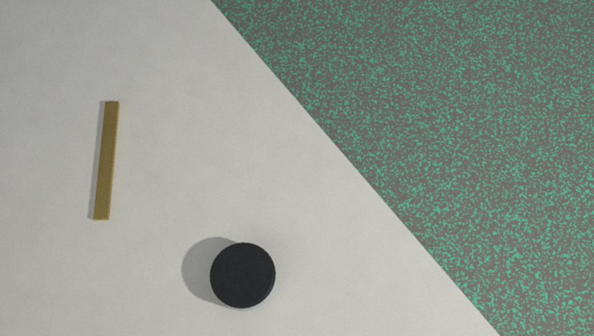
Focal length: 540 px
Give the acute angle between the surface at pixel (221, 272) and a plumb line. 90 deg
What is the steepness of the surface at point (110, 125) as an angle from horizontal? 0 deg
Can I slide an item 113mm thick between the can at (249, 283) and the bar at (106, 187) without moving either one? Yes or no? yes
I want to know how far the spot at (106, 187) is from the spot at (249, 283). 253mm
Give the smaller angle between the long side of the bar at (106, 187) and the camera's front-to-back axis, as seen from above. 3 deg
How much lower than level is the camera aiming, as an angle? 68 deg
